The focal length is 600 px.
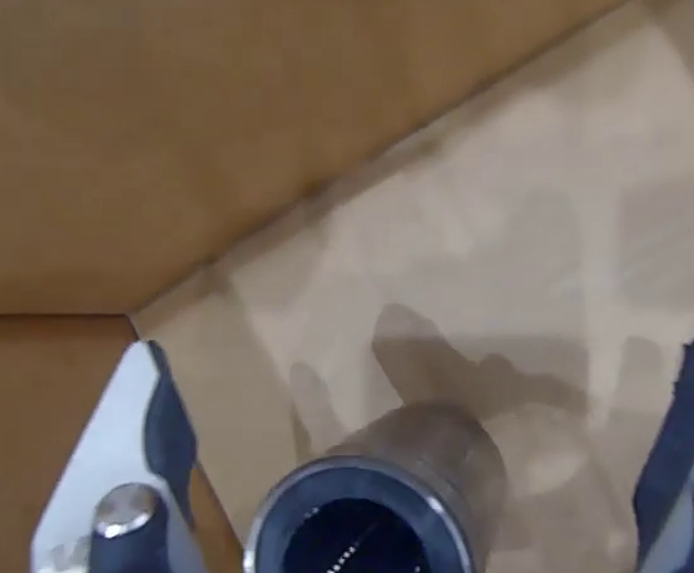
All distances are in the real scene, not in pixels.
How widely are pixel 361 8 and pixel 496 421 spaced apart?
0.121m

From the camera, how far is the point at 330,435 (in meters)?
0.201

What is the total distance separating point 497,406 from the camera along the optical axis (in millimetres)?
181

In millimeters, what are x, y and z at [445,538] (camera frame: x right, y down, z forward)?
(16, 44, 100)

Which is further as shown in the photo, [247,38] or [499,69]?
[499,69]

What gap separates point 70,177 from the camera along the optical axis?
0.139 metres

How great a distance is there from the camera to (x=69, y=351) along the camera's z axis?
0.643 feet

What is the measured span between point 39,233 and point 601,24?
166mm

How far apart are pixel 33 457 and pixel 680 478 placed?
0.506 ft

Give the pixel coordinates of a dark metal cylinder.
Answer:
(365,572)

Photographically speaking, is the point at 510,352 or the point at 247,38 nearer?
the point at 247,38

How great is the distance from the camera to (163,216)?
17.4cm

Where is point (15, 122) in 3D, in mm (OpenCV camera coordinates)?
(-59, -29, 117)

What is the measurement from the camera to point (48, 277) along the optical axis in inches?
6.86

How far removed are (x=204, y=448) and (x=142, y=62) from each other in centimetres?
14.0

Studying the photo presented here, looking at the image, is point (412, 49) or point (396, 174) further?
point (396, 174)

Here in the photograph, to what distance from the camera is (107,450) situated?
0.097 m

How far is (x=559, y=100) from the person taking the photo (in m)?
0.179
